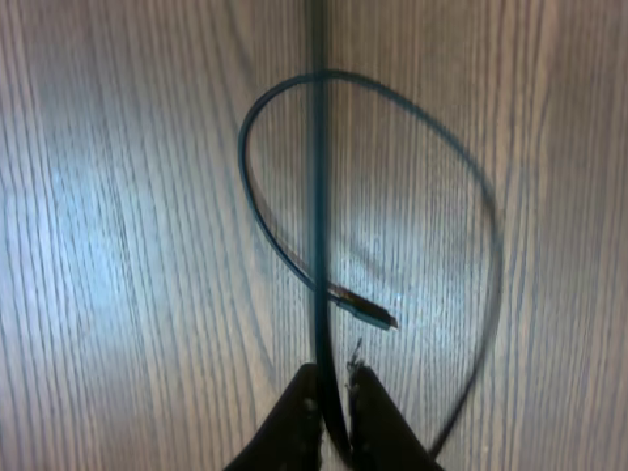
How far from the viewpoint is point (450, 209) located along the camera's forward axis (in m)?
0.25

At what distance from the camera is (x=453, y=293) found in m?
0.26

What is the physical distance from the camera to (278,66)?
0.768ft

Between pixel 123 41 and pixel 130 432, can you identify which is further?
pixel 130 432

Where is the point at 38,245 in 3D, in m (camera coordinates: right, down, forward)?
(-0.165, 0.006, 0.264)

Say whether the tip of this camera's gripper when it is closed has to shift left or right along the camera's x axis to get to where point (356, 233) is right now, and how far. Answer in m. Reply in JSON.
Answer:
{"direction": "right", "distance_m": 0.021}

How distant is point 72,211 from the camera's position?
0.26 metres

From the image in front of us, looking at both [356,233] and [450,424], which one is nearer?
[356,233]

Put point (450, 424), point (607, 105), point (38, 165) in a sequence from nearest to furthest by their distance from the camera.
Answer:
point (607, 105) < point (38, 165) < point (450, 424)

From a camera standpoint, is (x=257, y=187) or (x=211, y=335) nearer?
(x=257, y=187)

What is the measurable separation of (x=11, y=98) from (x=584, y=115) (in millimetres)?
322

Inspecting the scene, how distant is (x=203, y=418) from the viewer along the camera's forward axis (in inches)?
11.20

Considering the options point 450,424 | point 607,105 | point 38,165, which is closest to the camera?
point 607,105

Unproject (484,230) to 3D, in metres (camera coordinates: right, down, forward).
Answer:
(0.102, -0.003, 0.248)

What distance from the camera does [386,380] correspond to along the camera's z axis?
0.27m

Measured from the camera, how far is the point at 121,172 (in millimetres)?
252

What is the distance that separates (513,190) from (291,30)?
154mm

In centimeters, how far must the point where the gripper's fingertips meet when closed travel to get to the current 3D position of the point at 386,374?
18.9

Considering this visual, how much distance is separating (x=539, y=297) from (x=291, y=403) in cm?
23.2

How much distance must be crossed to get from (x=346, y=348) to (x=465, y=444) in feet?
0.35

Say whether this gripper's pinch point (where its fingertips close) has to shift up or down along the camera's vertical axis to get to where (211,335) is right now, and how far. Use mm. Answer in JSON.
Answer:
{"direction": "down", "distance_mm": 29}

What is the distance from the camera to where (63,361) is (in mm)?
280

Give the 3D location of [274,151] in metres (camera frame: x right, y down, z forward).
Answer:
(-0.022, -0.048, 0.244)

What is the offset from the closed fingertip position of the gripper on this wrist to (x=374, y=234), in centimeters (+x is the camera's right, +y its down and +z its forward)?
(3.1, -3.4, 15.6)

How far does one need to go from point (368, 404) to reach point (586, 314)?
24.6 centimetres

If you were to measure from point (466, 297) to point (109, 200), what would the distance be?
0.22 meters

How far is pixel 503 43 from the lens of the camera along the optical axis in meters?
0.23
